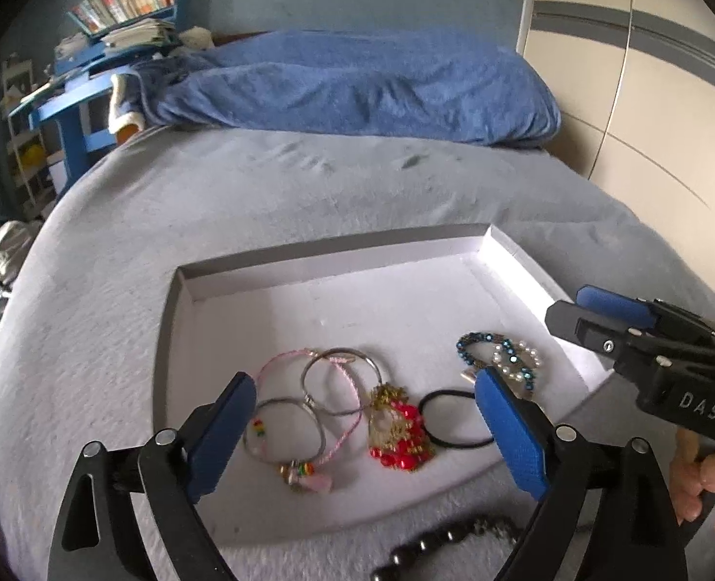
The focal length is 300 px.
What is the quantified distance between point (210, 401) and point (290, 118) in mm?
729

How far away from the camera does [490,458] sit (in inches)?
5.71

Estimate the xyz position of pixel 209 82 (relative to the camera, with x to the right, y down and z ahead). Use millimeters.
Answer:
(-401, -556, 584)

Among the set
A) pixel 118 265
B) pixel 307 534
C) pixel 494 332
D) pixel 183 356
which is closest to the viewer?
pixel 307 534

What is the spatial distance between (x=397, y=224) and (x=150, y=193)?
36.8 centimetres

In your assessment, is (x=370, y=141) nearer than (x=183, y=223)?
No

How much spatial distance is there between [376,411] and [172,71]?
105.5cm

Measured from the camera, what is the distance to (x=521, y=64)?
671mm

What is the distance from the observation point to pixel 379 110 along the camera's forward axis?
702 millimetres

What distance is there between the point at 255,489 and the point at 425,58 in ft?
3.51

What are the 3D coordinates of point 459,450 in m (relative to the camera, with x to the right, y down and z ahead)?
(0.059, 0.094, 0.150)

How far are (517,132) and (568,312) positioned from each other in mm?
842

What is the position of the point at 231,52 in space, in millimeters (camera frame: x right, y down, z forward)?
(-451, -835, 729)

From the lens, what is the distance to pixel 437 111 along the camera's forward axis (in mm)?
721

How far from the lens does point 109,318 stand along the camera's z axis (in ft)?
0.63

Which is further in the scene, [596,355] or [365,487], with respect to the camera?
[596,355]

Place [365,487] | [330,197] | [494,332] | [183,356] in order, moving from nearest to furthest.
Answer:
[365,487]
[183,356]
[494,332]
[330,197]

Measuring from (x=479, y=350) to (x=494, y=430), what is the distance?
12.2 cm

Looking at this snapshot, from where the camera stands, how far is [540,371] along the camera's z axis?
19.1 centimetres

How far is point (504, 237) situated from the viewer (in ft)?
0.86

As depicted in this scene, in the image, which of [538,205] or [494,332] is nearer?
[494,332]

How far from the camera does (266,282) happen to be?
0.23 m

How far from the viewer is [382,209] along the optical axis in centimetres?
35.8
